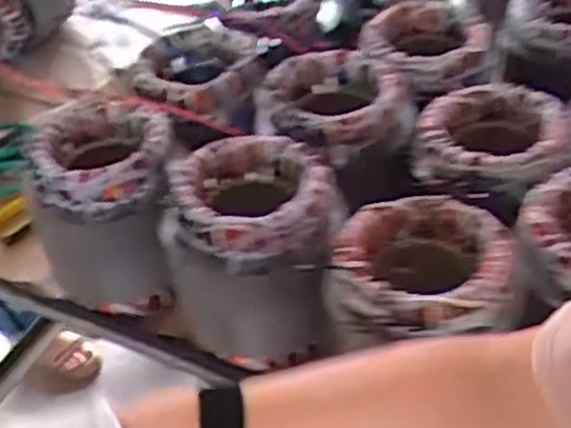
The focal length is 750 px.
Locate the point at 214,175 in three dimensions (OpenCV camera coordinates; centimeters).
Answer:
(-6.6, -3.6, 69.3)

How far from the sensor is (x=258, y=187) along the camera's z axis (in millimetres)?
704

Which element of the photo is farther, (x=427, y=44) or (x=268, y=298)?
(x=427, y=44)

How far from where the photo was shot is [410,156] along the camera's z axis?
747 mm

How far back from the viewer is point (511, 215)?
705 mm

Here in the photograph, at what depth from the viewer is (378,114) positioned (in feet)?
2.432

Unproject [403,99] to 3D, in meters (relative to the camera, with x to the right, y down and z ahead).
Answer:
(0.123, -0.121, 0.786)

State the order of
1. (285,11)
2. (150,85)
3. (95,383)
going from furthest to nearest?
(95,383) → (285,11) → (150,85)

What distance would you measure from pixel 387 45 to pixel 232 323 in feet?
1.329

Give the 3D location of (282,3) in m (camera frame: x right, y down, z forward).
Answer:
(-0.004, -0.280, 0.995)

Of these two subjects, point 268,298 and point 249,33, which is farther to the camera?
point 249,33

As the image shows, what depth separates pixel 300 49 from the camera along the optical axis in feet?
2.788

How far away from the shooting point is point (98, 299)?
2.486 feet

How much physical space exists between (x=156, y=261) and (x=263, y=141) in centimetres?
15.5

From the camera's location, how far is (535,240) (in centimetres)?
59.2

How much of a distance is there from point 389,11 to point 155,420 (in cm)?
73.3

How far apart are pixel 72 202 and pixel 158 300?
0.477 feet

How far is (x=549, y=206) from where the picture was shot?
619mm

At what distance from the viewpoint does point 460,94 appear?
31.07 inches

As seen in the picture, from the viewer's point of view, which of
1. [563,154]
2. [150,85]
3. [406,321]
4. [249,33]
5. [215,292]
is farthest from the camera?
[249,33]

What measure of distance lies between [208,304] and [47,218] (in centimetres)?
17.8

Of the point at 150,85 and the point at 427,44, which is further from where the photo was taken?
the point at 427,44

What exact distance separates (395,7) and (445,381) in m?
0.699
